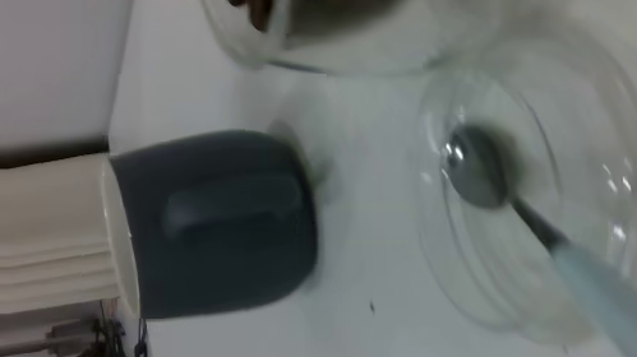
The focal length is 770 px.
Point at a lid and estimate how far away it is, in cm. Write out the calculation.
Position in the image: (549, 89)
Endpoints: (527, 27), (547, 341)
Size in the image = sqrt((547 - 527)^2 + (341 - 27)^2) = 315 px
True size ≈ 9.3 cm
Depth = focal length * true size / size in the image = 770 * 9.3 / 315 = 22.7 cm
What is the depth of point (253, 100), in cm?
44.5
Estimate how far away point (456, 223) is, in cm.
27.1
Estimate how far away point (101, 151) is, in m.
1.010
